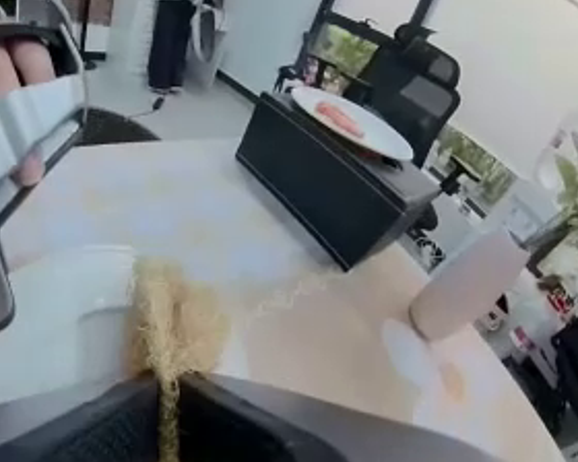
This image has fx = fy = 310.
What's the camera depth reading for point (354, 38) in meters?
Roughly 2.52 meters
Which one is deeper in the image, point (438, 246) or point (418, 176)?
Point (438, 246)
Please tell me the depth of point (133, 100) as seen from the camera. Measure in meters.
Roughly 1.98 meters
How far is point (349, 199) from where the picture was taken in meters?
Roughly 0.31 meters
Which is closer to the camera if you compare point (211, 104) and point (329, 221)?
Point (329, 221)
